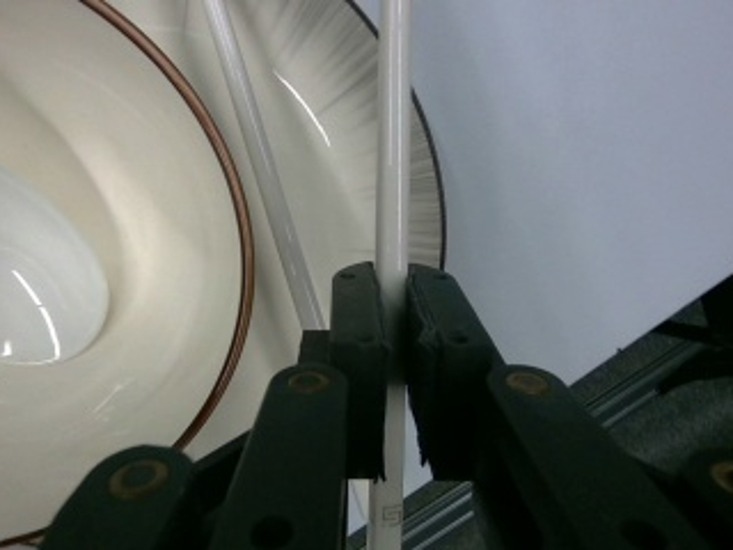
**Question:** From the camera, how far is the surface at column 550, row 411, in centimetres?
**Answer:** about 6.6 centimetres

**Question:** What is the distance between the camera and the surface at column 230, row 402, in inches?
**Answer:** about 6.6 inches

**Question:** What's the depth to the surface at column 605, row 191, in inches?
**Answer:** about 8.1 inches

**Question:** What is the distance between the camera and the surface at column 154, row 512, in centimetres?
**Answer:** about 5.0 centimetres

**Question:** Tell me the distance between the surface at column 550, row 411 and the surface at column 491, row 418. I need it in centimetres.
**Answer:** about 0.8 centimetres

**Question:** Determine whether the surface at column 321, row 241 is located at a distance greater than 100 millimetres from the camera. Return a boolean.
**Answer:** true

